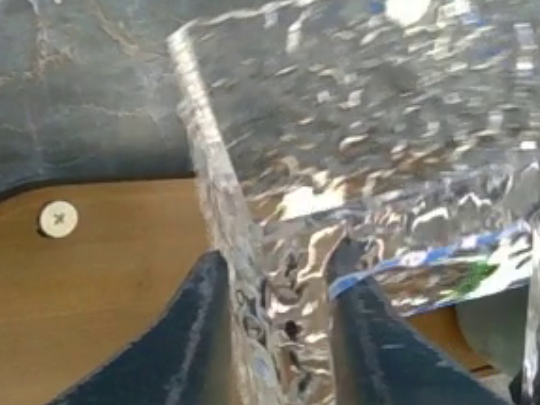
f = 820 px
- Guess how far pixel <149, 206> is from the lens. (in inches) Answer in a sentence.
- Relative to the camera, pixel <149, 206> sits at a depth of 10.5 in.
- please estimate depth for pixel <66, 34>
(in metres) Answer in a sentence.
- Pixel <66, 34> has a depth from the camera of 0.267 m.
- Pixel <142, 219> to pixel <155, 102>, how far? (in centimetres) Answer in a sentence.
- The distance from pixel <142, 219> to pixel <155, 102> is 4.6 cm.
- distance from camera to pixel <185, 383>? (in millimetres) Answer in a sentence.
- Looking through the camera, pixel <185, 383> is about 89 mm away.
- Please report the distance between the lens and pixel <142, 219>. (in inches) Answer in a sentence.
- From the lens, pixel <142, 219> is about 10.5 in away.
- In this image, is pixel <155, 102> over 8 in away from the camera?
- yes
